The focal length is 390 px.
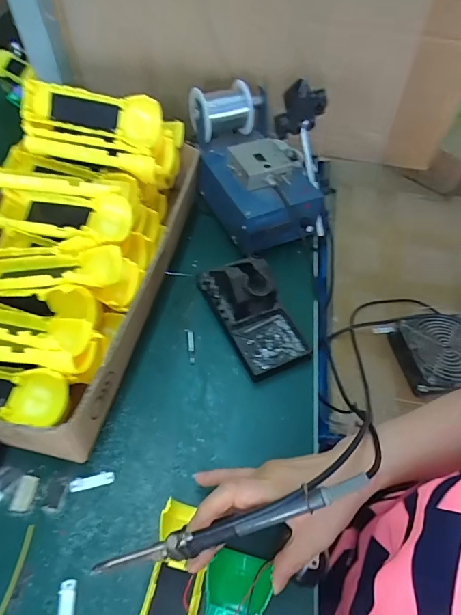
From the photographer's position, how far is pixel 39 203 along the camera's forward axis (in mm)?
480

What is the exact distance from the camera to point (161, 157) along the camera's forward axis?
520 mm

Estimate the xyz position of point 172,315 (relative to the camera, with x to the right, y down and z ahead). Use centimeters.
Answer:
(-7.2, 1.1, 48.7)

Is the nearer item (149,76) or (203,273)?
(203,273)

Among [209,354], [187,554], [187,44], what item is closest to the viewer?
[187,554]

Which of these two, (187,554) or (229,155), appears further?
(229,155)

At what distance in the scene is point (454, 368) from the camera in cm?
60.9

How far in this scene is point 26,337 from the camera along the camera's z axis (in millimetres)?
347

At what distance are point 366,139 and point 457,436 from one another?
0.521 meters

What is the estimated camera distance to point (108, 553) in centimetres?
31.7

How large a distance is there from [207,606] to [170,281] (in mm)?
358

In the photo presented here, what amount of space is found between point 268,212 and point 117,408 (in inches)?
11.43

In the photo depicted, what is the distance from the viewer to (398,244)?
0.842 meters

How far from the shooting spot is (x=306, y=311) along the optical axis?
0.490 m

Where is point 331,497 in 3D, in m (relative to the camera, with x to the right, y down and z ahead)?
(0.067, 0.126, 0.253)

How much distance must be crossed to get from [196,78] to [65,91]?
0.818 ft

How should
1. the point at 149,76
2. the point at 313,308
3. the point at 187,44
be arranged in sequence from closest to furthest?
the point at 313,308 < the point at 187,44 < the point at 149,76

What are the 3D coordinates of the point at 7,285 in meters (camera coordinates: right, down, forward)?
(-0.225, -0.021, 0.398)

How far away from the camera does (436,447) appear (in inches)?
12.15

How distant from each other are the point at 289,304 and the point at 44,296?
0.893 feet

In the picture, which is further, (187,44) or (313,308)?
(187,44)

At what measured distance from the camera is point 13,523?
330 mm

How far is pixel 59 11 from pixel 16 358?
52.6 cm
